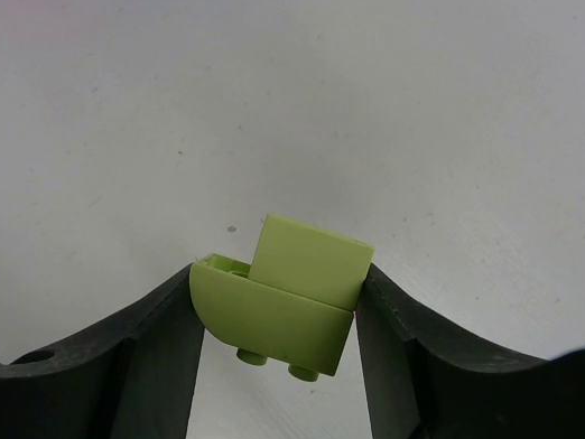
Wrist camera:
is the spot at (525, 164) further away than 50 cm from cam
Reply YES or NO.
NO
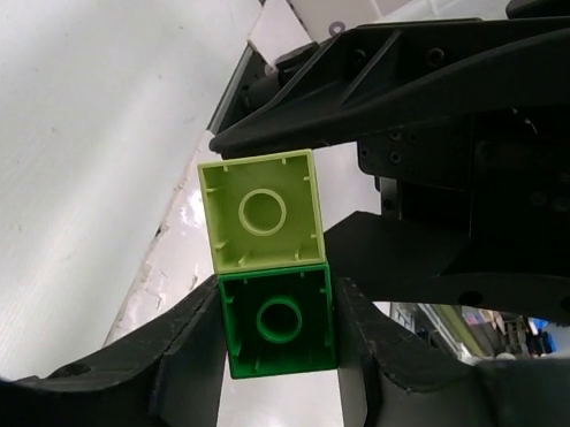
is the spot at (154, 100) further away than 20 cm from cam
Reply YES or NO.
YES
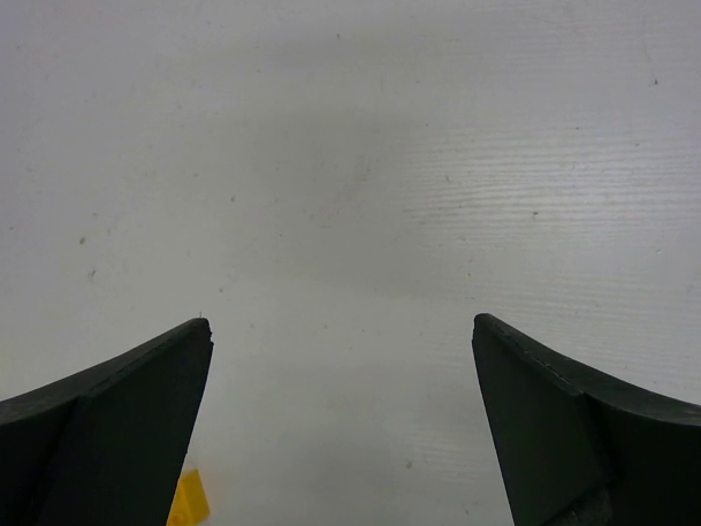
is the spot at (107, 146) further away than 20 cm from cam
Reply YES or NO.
YES
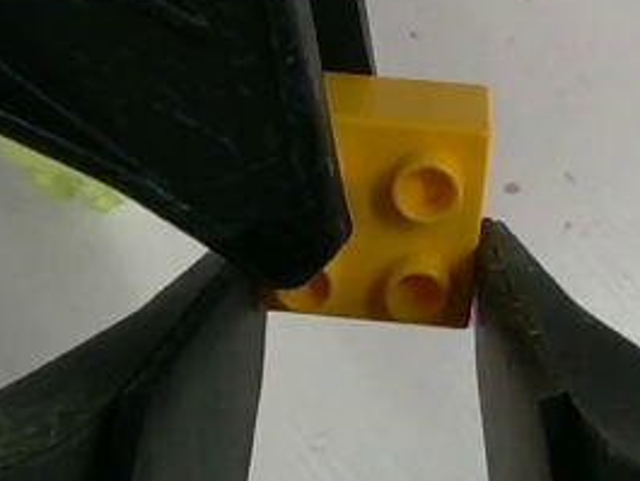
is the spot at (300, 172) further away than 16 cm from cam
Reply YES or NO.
NO
